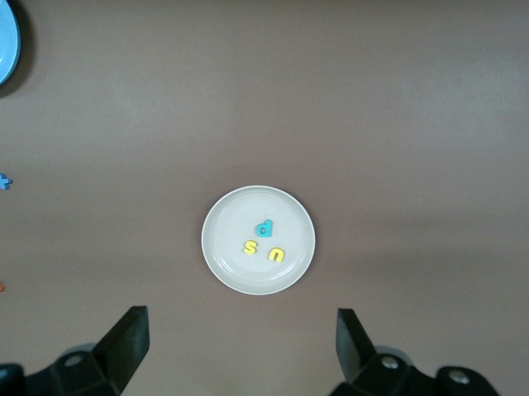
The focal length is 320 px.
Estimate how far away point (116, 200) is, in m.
0.58
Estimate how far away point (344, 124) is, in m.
0.54
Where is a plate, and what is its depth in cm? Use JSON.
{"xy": [258, 230], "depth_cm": 57.1}
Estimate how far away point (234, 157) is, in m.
0.56
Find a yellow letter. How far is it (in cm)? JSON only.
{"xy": [250, 245], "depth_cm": 57.3}
